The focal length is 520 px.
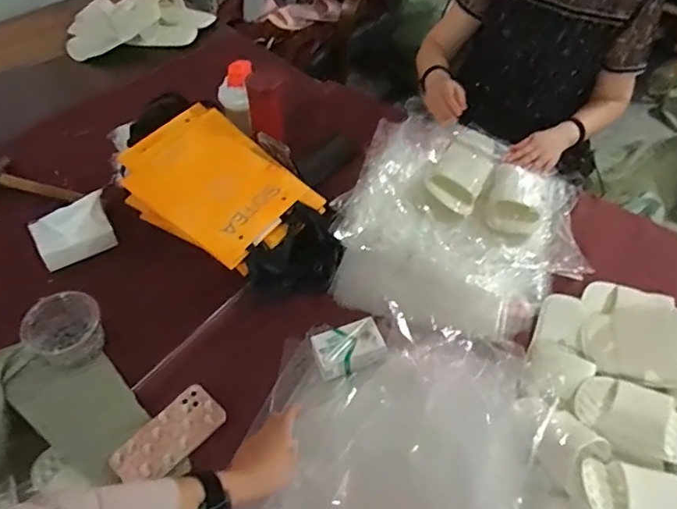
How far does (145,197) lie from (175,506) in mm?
581

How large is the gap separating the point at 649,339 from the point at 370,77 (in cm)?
159.5

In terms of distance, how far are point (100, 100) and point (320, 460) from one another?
969 mm

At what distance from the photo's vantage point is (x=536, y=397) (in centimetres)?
71.1

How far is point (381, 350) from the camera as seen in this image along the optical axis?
0.805 metres

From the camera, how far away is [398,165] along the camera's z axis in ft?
3.300

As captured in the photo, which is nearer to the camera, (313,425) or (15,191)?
(313,425)

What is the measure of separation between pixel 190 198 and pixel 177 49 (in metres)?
0.664

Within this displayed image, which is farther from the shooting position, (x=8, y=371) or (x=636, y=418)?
(x=8, y=371)

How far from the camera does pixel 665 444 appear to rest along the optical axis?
69.1cm

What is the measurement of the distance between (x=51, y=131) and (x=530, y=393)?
106.1 centimetres

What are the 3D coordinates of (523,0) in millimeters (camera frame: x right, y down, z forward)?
(394, -540, 1098)

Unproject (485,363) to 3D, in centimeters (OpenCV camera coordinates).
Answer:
(21.2, 15.7, 74.4)

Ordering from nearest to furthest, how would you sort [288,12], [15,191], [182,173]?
[182,173] → [15,191] → [288,12]

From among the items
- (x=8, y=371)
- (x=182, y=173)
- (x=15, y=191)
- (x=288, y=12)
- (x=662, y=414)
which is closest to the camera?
(x=662, y=414)

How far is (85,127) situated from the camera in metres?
1.125

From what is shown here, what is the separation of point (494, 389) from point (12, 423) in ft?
2.556

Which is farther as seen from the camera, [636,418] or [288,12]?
[288,12]

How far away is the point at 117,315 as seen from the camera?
0.947 metres

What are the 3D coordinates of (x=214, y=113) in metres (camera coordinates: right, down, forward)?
(-0.239, -0.271, 0.995)

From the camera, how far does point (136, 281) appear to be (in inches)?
37.66

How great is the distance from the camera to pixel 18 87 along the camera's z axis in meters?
1.116

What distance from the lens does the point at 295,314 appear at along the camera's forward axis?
35.06 inches
